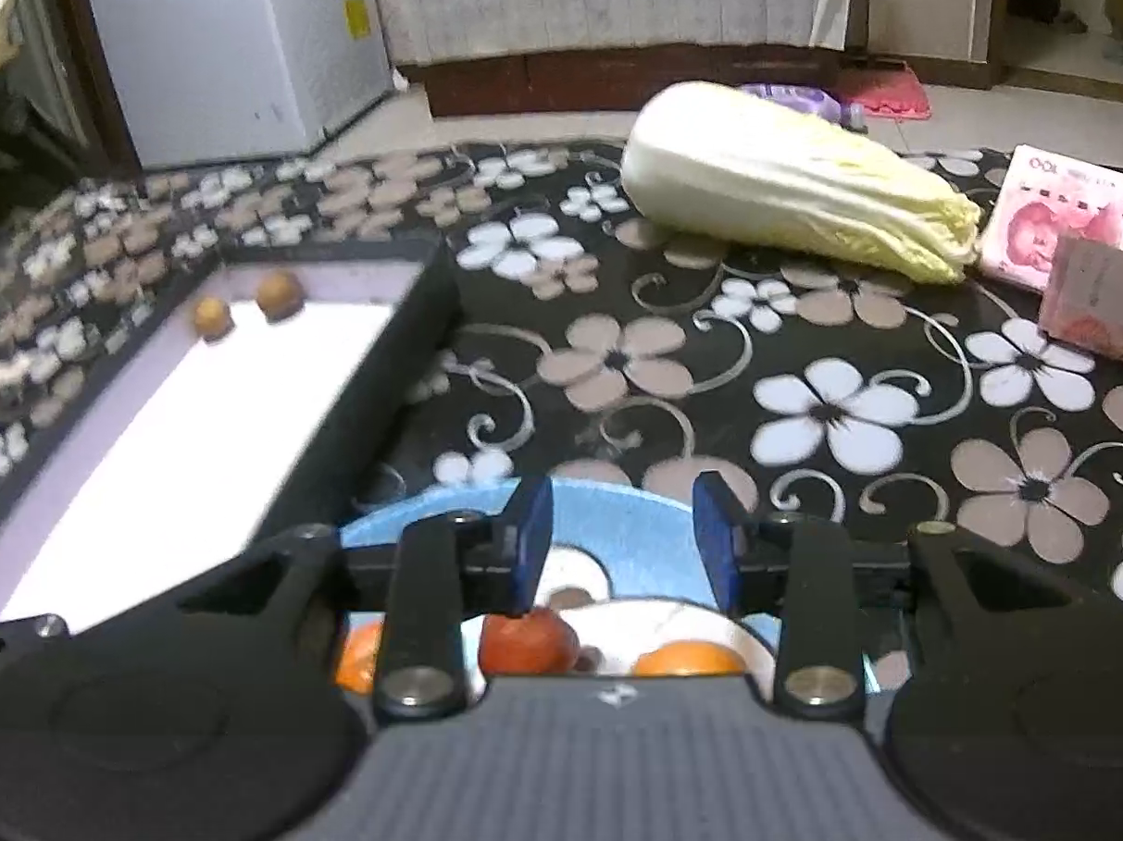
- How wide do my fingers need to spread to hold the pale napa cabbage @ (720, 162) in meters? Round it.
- 0.07 m
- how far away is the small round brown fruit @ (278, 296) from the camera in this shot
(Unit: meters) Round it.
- 0.37 m
